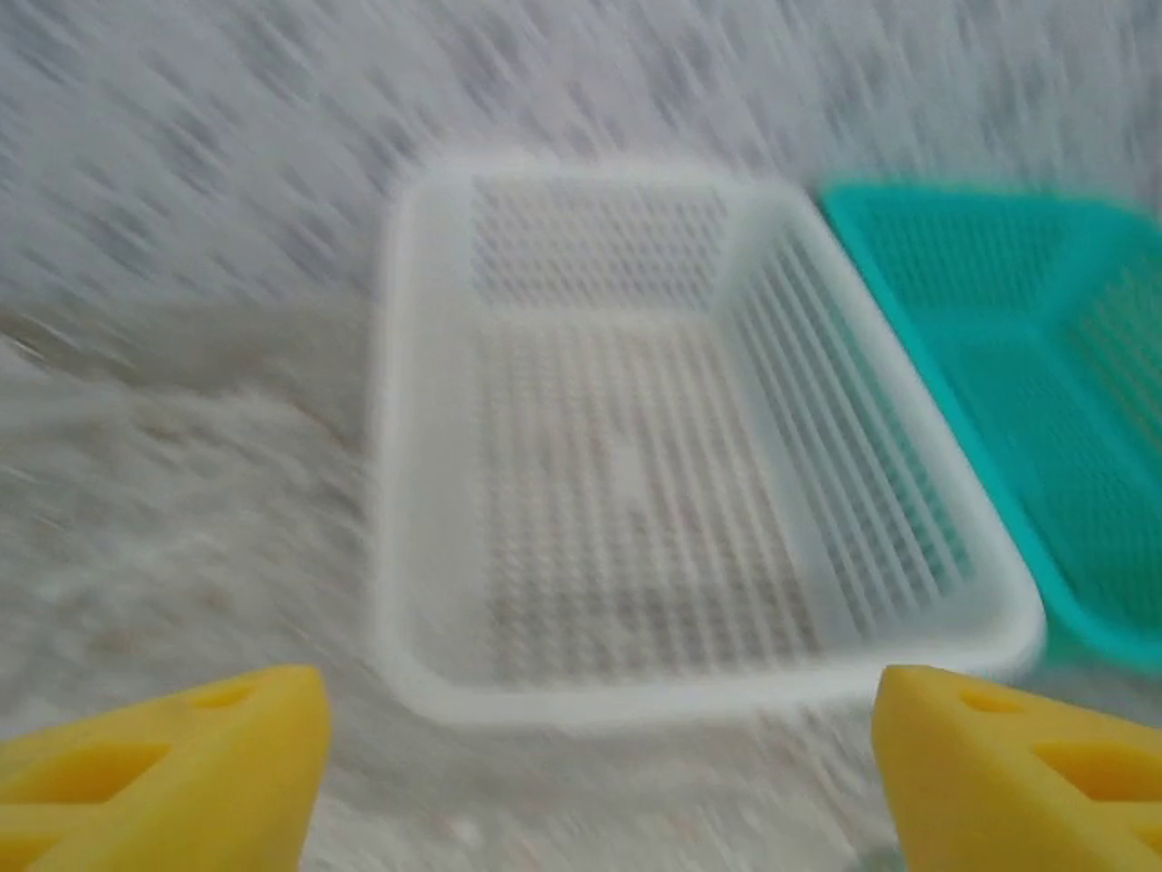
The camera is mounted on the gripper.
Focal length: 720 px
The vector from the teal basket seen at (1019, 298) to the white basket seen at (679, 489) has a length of 0.353 m.
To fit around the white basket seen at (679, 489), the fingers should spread 0.266 m.
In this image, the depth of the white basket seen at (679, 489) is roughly 0.423 m.
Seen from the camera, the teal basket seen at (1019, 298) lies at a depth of 0.565 m.
